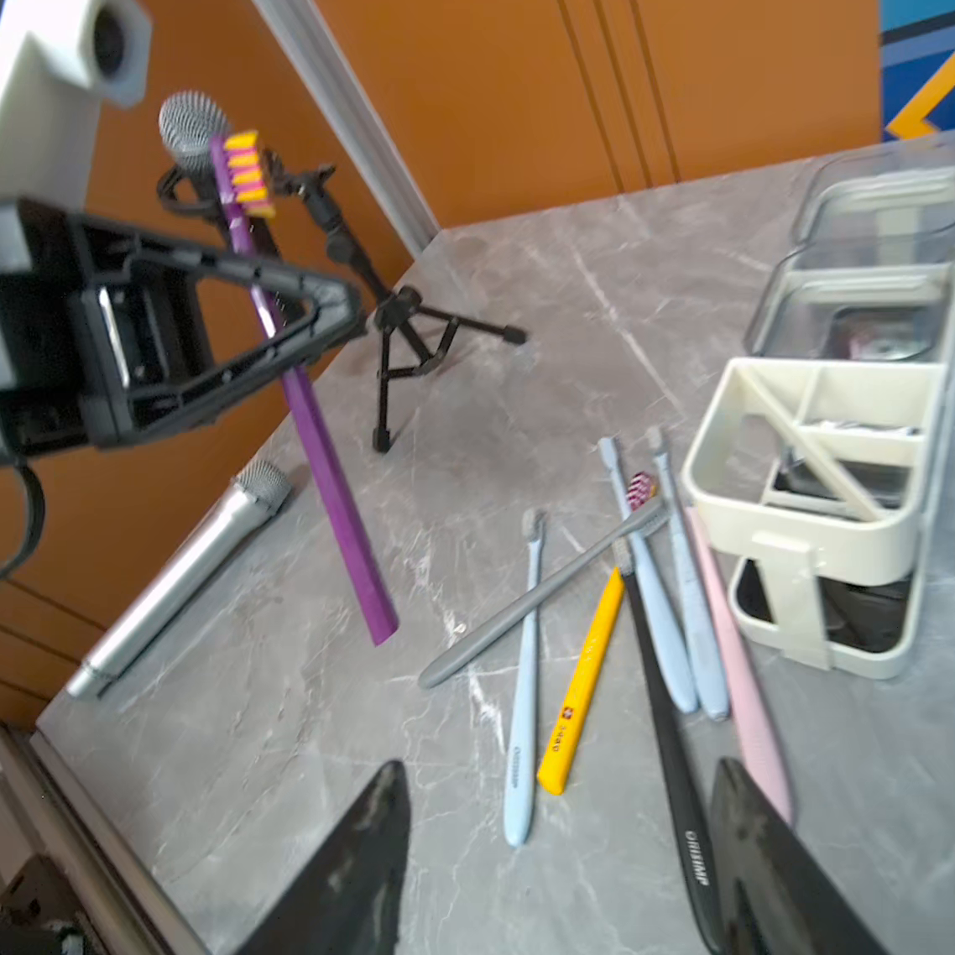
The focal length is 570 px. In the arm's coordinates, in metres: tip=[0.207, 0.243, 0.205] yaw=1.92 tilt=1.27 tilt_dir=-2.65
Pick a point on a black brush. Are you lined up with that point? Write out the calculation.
Black brush: at (673, 763)
Spot straight below the gripper: (770, 946)
Error right in the image ≈ -0.026 m
Error up in the image ≈ 0.062 m
Image right, in the arm's axes = (cos(yaw), sin(yaw)) = (cos(1.92), sin(1.92)) = (-0.342, 0.940)
Image up, in the arm's axes = (-sin(yaw), cos(yaw)) = (-0.940, -0.342)
Move = error right · image right + error up · image up = -0.026 · (-0.342, 0.940) + 0.062 · (-0.940, -0.342) = (-0.049, -0.046) m
Goal = tip + move = (0.207, 0.243) + (-0.049, -0.046) = (0.158, 0.197) m
Length of the move = √((-0.049)² + (-0.046)²) = 0.067 m
Lined up (within 0.02 m)? 0.067 ≥ 0.02, so no
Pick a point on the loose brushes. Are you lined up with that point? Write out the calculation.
Loose brushes: at (646, 587)
Spot straight below the gripper: (770, 946)
Error right in the image ≈ -0.029 m
Error up in the image ≈ 0.150 m
Image right, in the arm's axes = (cos(yaw), sin(yaw)) = (cos(1.92), sin(1.92)) = (-0.342, 0.940)
Image up, in the arm's axes = (-sin(yaw), cos(yaw)) = (-0.940, -0.342)
Move = error right · image right + error up · image up = -0.029 · (-0.342, 0.940) + 0.150 · (-0.940, -0.342) = (-0.131, -0.079) m
Goal = tip + move = (0.207, 0.243) + (-0.131, -0.079) = (0.076, 0.164) m
Length of the move = √((-0.131)² + (-0.079)²) = 0.153 m
Lined up (within 0.02 m)? 0.153 ≥ 0.02, so no
